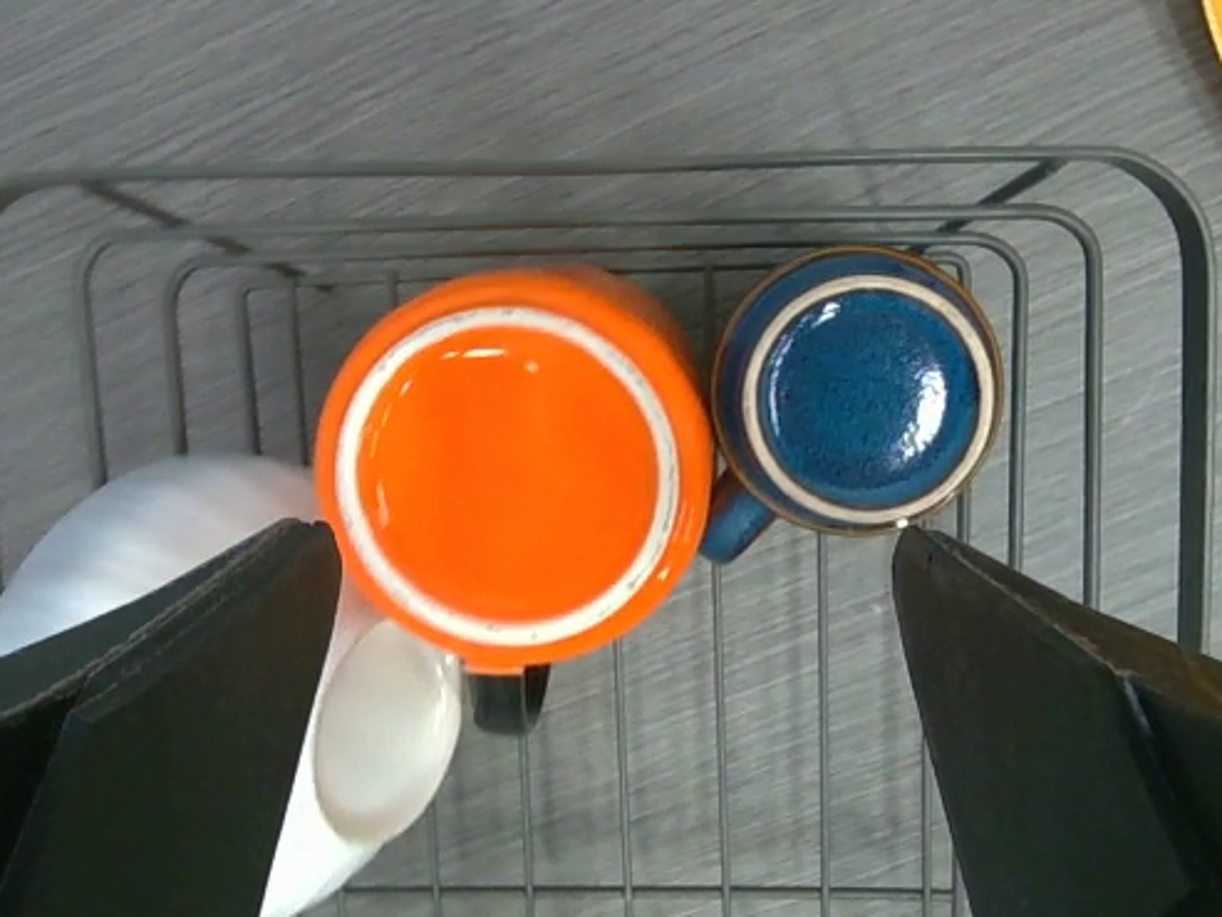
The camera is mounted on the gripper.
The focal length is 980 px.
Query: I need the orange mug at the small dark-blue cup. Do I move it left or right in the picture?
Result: right
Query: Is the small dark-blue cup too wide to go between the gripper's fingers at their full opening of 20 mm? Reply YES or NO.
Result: YES
